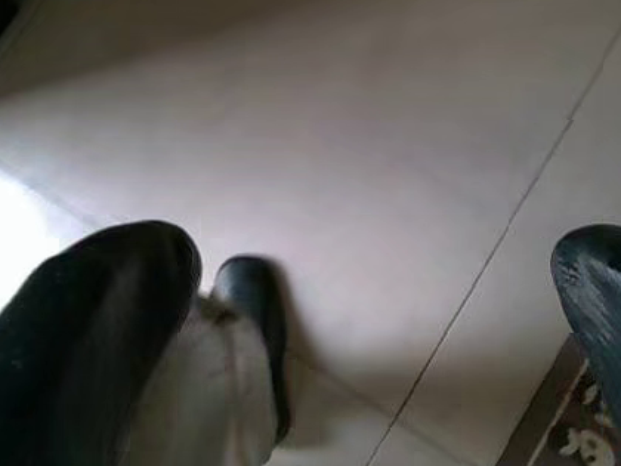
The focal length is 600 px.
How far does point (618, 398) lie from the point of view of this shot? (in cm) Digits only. 8.6
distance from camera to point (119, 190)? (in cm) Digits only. 65.9
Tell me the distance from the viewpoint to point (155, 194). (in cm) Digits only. 65.5
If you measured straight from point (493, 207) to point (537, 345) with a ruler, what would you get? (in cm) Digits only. 15.1
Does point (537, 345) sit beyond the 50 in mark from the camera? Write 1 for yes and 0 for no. 0
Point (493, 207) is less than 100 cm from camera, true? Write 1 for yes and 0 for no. 1
